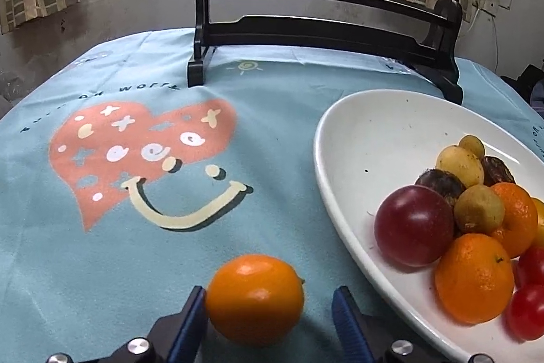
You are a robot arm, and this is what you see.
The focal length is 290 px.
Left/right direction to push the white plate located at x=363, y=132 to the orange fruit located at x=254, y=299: left.
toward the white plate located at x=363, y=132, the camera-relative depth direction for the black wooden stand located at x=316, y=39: closer
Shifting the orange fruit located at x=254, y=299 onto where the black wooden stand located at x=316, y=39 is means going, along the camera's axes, 2.6 in to the right, 10.1 in up and 8.5 in forward.
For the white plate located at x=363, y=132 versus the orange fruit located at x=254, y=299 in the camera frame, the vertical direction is up.
